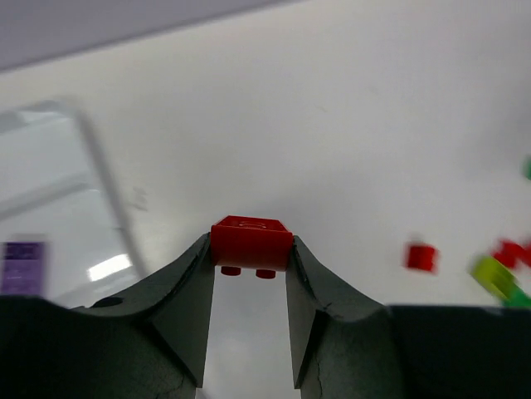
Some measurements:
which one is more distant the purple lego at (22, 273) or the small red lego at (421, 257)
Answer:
the small red lego
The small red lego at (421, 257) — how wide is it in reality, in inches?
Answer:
around 1.4 inches
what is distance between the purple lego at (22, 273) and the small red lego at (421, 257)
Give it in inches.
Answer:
around 17.1 inches
